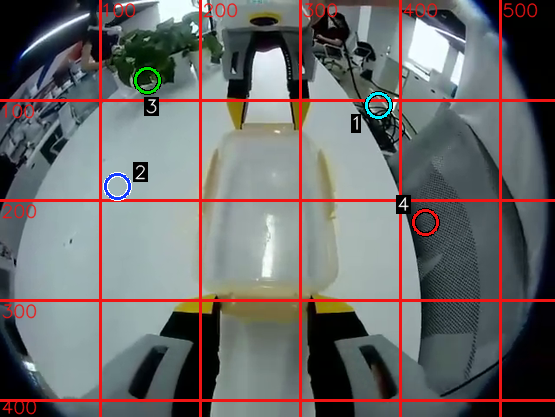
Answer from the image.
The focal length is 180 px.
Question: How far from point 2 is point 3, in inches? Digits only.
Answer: 16.7

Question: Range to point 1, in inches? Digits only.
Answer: 20.6

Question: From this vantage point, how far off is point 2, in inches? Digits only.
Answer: 9.9

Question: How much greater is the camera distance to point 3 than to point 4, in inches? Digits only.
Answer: 6.3

